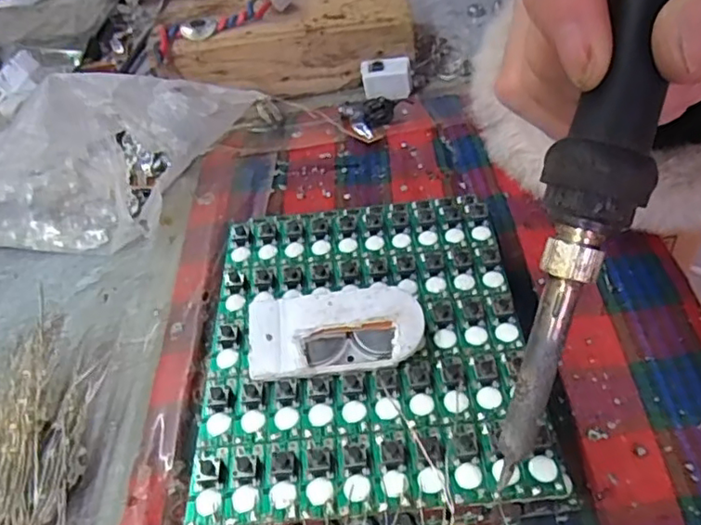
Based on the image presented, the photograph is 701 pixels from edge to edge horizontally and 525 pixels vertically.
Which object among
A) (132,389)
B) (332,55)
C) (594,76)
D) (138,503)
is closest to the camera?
(594,76)

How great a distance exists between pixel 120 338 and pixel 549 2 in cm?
19.5

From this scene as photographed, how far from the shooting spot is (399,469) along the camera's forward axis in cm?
15.5

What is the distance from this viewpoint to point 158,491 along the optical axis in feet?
0.612

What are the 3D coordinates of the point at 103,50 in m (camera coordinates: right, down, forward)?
(-0.164, -0.141, 0.412)

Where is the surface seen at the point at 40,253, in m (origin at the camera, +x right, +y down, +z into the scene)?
(-0.138, -0.004, 0.278)

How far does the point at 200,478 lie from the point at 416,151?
19.2cm

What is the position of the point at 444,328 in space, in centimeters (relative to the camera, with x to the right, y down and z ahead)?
(2.9, 2.1, 18.4)

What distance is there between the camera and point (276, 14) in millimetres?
335

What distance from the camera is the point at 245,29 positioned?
1.076ft

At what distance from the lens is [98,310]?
25.2 centimetres

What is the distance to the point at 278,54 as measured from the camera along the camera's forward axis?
1.081ft

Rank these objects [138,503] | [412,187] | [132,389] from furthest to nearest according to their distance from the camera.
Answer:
[412,187] → [132,389] → [138,503]

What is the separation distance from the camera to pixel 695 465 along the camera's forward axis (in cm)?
17.2

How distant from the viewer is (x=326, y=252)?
213mm

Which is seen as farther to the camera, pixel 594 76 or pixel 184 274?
pixel 184 274

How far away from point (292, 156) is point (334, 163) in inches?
0.88

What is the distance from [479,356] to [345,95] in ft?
0.720

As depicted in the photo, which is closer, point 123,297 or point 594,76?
point 594,76

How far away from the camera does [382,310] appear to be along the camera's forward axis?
0.581ft

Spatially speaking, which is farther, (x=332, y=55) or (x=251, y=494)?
(x=332, y=55)

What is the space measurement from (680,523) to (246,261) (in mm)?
156

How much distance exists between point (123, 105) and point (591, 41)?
0.690ft
